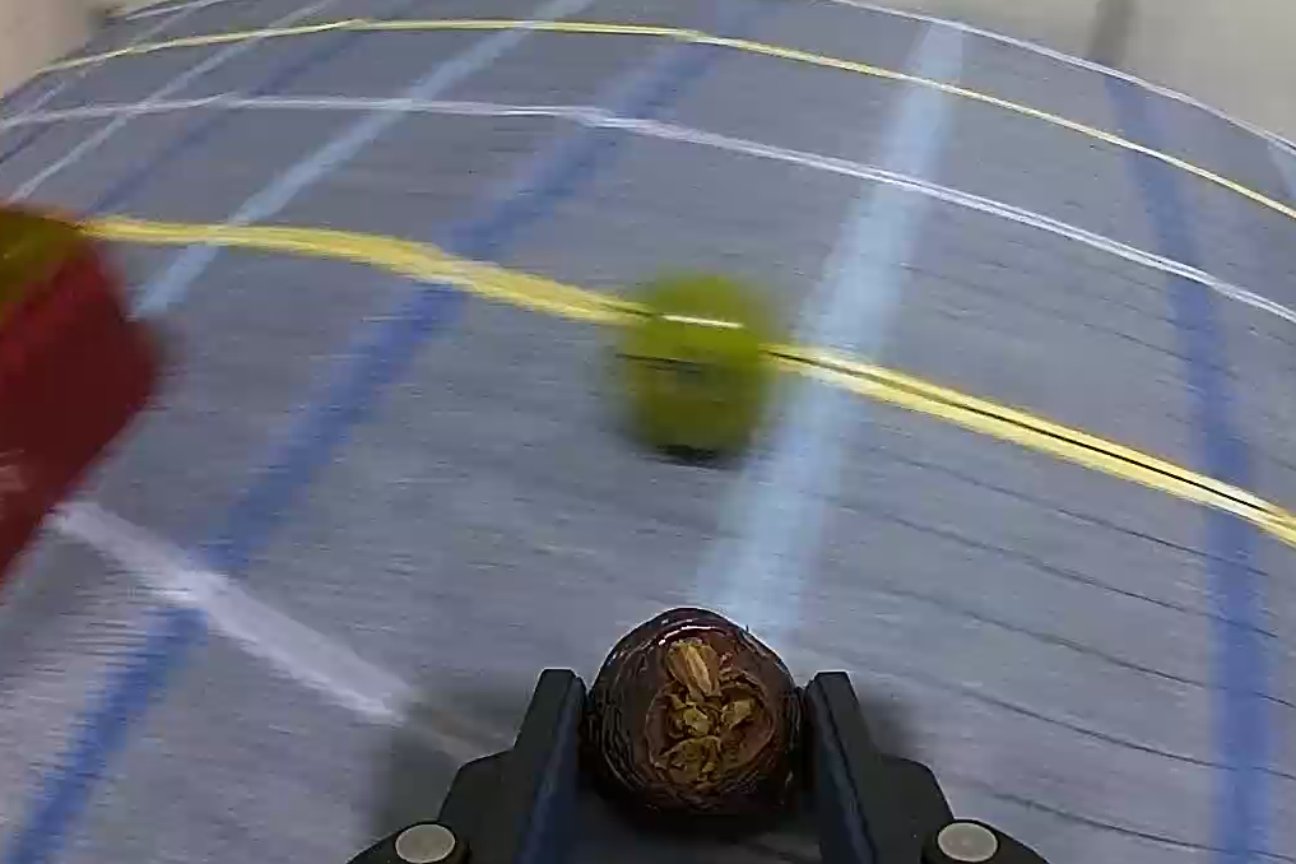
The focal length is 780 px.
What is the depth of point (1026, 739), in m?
0.125
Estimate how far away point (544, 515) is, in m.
0.155
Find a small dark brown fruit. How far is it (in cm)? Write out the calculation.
Pixel: (693, 707)
Opposite edges: (686, 816), (701, 609)
Span in the image = sqrt((701 - 686)^2 + (816 - 609)^2) = 208 px
Physical span: about 3.1 cm
Depth = focal length * physical span / span in the image = 780 * 3.1 / 208 = 11.6 cm
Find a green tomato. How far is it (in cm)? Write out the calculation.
Pixel: (693, 351)
Opposite edges: (686, 454), (702, 275)
Span in the image = sqrt((702 - 686)^2 + (454 - 275)^2) = 180 px
Physical span: about 3.6 cm
Depth = focal length * physical span / span in the image = 780 * 3.6 / 180 = 15.6 cm
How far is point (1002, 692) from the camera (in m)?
0.131
